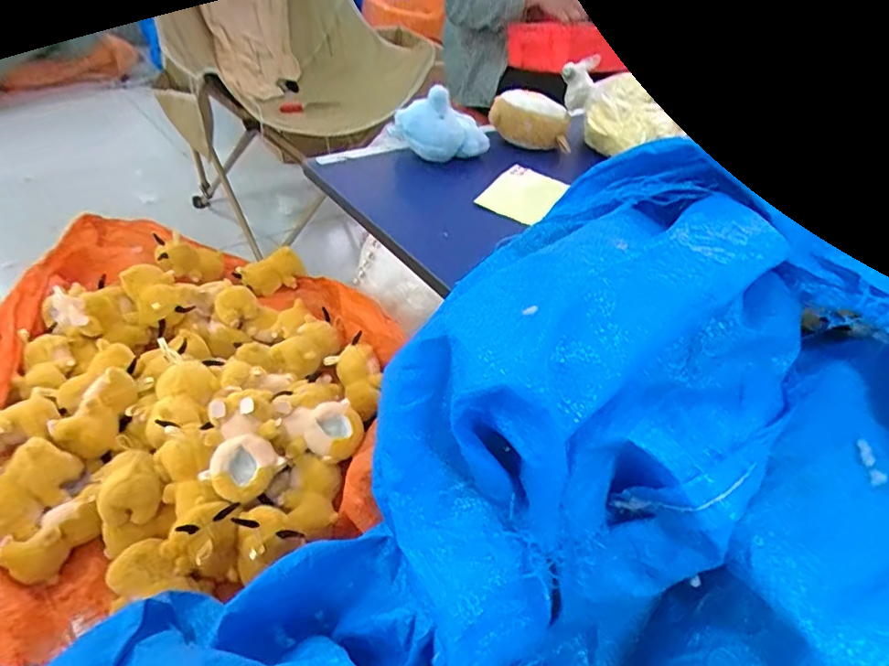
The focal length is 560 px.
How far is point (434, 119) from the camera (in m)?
0.657
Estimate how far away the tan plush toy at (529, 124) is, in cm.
75.6
